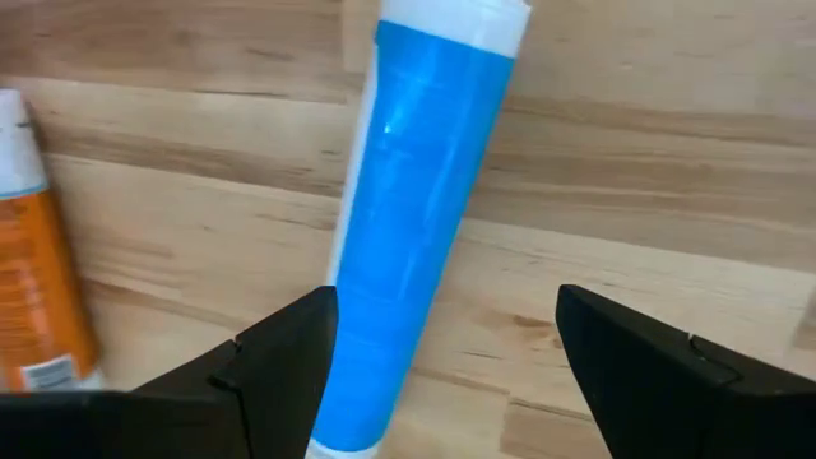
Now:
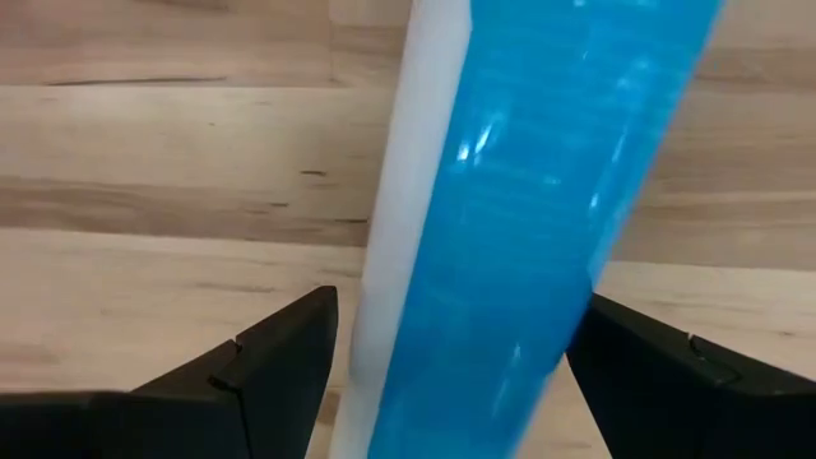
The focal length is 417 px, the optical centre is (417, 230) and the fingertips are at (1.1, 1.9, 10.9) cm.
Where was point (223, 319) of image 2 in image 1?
[273, 239]
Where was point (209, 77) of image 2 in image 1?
[279, 94]
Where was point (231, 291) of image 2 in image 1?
[276, 221]
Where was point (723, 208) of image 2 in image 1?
[570, 196]
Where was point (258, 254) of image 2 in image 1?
[292, 199]
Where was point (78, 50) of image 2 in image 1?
[214, 74]
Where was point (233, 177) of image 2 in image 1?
[284, 151]
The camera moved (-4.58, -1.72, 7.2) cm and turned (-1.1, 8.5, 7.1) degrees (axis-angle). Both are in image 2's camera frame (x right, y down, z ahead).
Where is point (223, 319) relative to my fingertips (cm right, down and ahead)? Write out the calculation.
In image 1: (273, 239)
Lens distortion: small
Corrected for the turn = (273, 239) rotated by (1.1, -8.5, -7.1) degrees = (202, 254)
Shift in y = 254 − 319 = -65 px
Pixels from centre = 254 − 230 = 24 px
Depth = (focal length × move down − pixels from centre × move ahead) ÷ shift = (417 × (-1.72) − 24 × 7.2) ÷ (-65) = (-717.24 − 172.8) ÷ (-65) = -890.04 ÷ (-65) = 13.7 cm
Right of the camera = (x − centre x) × depth ÷ focal length = (223 − 417) × 13.7 ÷ 417 = -6.4 cm
Down from the camera = (y − centre y) × depth ÷ focal length = (319 − 230) × 13.7 ÷ 417 = 2.9 cm
From the fingertips = (right, down, depth) − fingertips = (-6.4, 2.9, 13.7) − (1.1, 1.9, 10.9) = (-7.5, 1.0, 2.8) cm
Would the fingertips close on that exact spot? no
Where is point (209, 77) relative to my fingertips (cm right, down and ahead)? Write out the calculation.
In image 1: (279, 94)
Lens distortion: small
Corrected for the turn = (279, 94) rotated by (1.1, -8.5, -7.1) degrees = (187, 99)
Shift in x = 187 − 209 = -22 px
Pixels from centre = 187 − 417 = -230 px
Depth = (focal length × move right − pixels from centre × move ahead) ÷ shift = (417 × (-4.58) − (-230) × 7.2) ÷ (-22) = (-1909.86 − (-1656)) ÷ (-22) = -253.86 ÷ (-22) = 11.5 cm
Right of the camera = (x − centre x) × depth ÷ focal length = (209 − 417) × 11.5 ÷ 417 = -5.7 cm
Down from the camera = (y − centre y) × depth ÷ focal length = (77 − 230) × 11.5 ÷ 417 = -4.2 cm
From the fingertips = (right, down, depth) − fingertips = (-5.7, -4.2, 11.5) − (1.1, 1.9, 10.9) = (-6.8, -6.1, 0.6) cm
Would the fingertips close on that exact spot? no
